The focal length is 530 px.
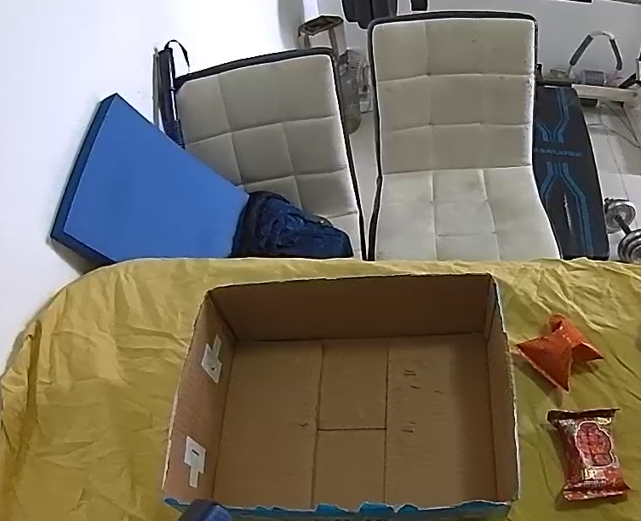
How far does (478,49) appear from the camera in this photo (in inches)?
43.86

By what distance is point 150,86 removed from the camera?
3.493 feet

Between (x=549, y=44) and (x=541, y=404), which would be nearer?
(x=541, y=404)

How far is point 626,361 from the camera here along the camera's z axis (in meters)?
0.544

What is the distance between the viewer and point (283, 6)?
182.8cm

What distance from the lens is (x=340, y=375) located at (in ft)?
2.001

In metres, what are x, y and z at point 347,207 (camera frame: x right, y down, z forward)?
(0.063, -0.128, 1.255)

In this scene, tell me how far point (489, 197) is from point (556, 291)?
64.8 cm

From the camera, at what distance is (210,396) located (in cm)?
58.1

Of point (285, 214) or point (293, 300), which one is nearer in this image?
point (293, 300)

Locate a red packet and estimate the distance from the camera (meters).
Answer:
(592, 455), 0.472 meters

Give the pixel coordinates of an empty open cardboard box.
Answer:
(352,401)

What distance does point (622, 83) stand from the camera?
2.023 m

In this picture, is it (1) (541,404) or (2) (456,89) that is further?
(2) (456,89)

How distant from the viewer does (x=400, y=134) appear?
4.186ft

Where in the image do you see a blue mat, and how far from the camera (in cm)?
[138, 189], 93.2 cm

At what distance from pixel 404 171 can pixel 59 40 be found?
90.2cm

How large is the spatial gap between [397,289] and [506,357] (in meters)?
0.147

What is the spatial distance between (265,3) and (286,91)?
77.8 centimetres

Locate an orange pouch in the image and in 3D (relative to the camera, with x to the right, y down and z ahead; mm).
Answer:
(558,352), at (271, 103, 546)

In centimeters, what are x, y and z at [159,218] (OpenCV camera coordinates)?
(-31.2, -8.8, 97.3)
